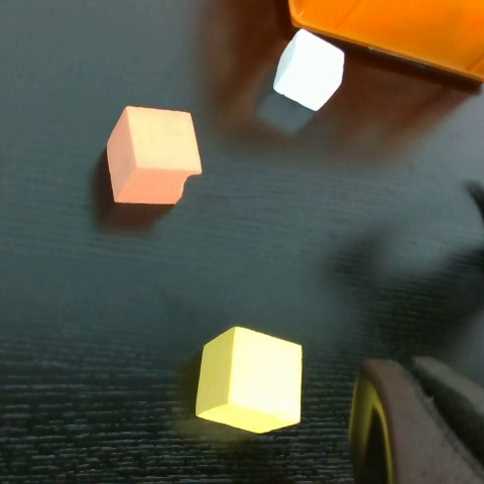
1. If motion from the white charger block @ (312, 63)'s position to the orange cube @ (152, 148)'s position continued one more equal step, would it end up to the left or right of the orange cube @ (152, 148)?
left
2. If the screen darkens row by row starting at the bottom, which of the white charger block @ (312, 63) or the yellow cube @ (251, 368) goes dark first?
the yellow cube
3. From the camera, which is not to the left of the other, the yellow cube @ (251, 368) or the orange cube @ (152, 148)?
the yellow cube
